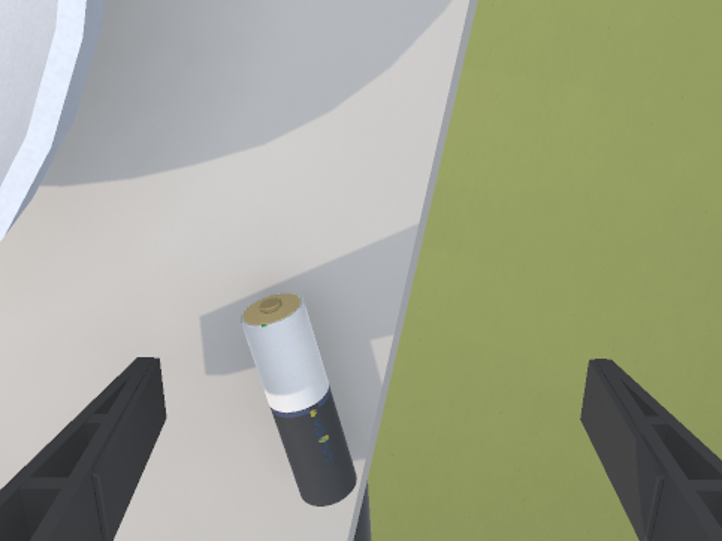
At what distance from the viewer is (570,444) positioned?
1.354 m

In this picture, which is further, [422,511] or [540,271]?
[422,511]

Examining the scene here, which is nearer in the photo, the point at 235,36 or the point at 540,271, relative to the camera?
the point at 235,36

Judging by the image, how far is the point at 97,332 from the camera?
0.158m

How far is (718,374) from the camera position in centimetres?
129.9

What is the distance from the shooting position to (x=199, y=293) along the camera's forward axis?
0.507 feet

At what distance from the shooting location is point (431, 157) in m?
0.143

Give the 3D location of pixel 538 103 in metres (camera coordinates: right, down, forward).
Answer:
(0.282, -0.264, 1.075)

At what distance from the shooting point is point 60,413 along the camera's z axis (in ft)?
0.546

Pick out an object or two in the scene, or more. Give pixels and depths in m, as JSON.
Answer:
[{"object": "battery", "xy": [299, 398], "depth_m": 0.150}]

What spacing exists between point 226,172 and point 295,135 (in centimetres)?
1.7

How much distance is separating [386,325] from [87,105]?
8.0 cm

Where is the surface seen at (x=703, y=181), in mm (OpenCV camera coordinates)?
(573, -149, 1138)

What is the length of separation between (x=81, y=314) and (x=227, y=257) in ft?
0.120

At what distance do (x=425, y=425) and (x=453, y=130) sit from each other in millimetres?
570

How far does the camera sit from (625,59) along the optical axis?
105.1 centimetres

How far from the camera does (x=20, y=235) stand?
0.147 m
